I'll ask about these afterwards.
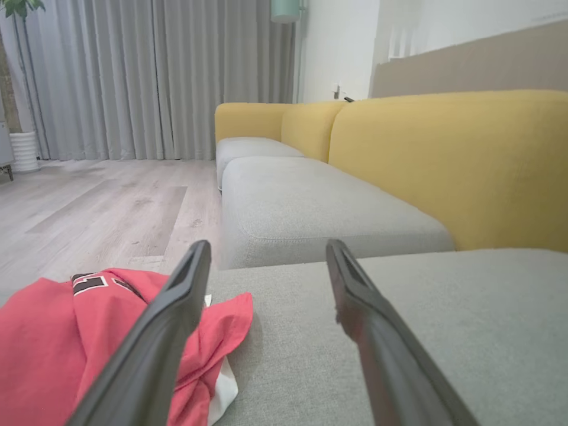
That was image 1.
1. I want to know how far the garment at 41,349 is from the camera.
The camera is 16.3 cm from the garment at 41,349.
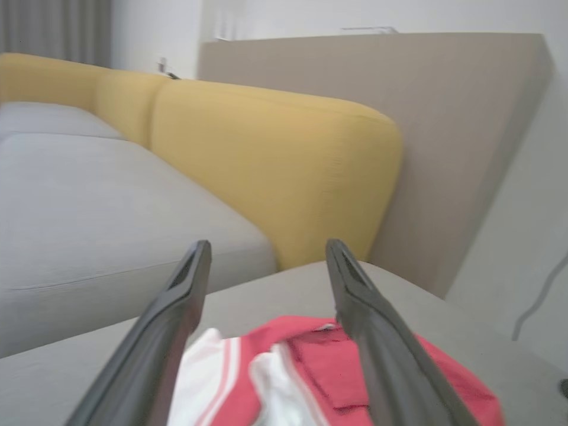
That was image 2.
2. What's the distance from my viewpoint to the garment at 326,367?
The garment at 326,367 sits about 26.1 cm away.
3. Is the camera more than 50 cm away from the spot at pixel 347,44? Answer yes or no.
Yes
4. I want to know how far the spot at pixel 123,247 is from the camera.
The depth is 49.2 cm.
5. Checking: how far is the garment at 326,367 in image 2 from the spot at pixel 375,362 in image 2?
About 22.2 cm apart.
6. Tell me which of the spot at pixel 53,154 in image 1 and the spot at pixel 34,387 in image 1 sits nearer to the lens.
The nearer one is the spot at pixel 34,387 in image 1.
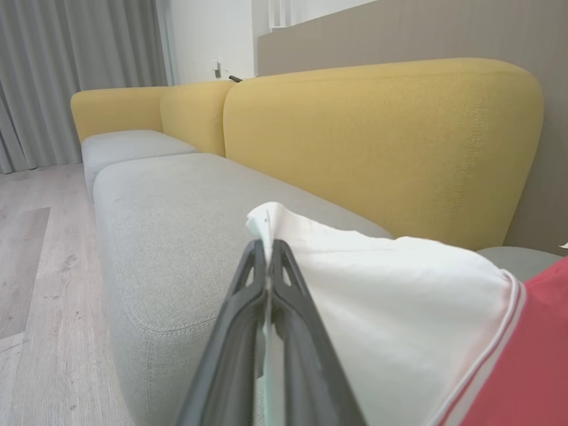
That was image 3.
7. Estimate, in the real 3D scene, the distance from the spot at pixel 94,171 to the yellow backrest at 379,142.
Roughly 125.4 cm in a straight line.
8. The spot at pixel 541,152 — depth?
Roughly 69.0 cm.
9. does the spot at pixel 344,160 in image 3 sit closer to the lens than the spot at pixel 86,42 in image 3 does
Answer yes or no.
Yes
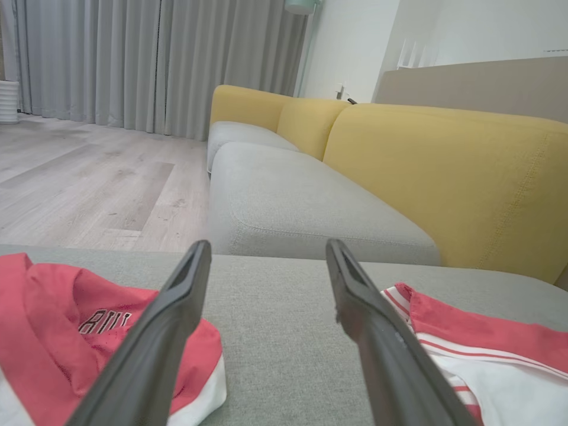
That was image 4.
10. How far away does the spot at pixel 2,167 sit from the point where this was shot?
Looks like 143.3 cm.
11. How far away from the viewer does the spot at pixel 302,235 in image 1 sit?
Depth: 66.0 cm.
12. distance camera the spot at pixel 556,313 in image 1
Depth: 34.9 cm.
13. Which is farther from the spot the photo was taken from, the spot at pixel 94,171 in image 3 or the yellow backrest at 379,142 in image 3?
The farther one is the spot at pixel 94,171 in image 3.
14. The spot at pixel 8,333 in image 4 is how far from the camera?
Somewhere near 14.3 cm.
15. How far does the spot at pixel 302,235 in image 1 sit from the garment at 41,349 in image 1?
Straight line: 53.4 cm.
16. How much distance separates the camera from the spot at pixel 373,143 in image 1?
Somewhere near 122.2 cm.
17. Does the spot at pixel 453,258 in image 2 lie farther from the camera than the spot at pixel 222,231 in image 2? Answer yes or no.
Yes
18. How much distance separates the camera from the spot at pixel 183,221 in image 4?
Estimated at 129.1 cm.
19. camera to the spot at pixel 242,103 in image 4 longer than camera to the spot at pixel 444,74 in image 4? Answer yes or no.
Yes
